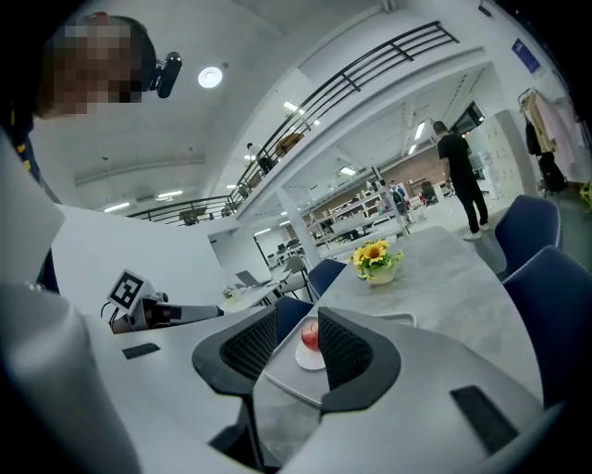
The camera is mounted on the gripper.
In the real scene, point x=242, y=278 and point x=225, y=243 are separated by 3.7 m, point to point.
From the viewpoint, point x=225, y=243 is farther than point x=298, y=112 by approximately 2.1 m.
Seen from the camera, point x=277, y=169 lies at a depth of 3.0 m.
